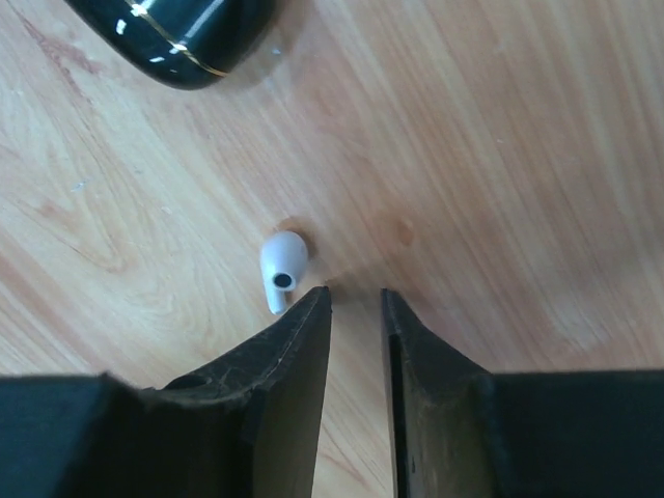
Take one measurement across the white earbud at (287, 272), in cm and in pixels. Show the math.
Physical span ≈ 1.3 cm
Edge pixels: (261, 272), (304, 272)
Span in pixels = 304 - 261 = 43 px
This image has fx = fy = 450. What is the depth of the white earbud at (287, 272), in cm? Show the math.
Distance = focal length * physical span / span in pixels = 450 * 1.3 / 43 = 13.6 cm
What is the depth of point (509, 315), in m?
0.149
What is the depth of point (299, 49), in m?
0.121
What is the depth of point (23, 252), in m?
0.158
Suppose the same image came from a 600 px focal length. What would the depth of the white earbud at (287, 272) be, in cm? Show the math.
Distance = focal length * physical span / span in pixels = 600 * 1.3 / 43 = 18.1 cm
